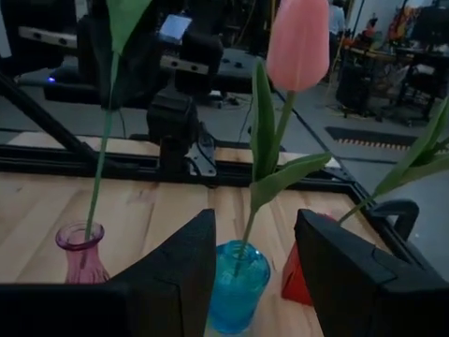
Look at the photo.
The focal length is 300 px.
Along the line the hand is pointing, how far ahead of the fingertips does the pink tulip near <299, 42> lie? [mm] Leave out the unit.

40

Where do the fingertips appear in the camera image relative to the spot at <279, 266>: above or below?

above

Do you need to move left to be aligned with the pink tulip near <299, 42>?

no

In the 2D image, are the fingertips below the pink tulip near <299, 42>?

yes

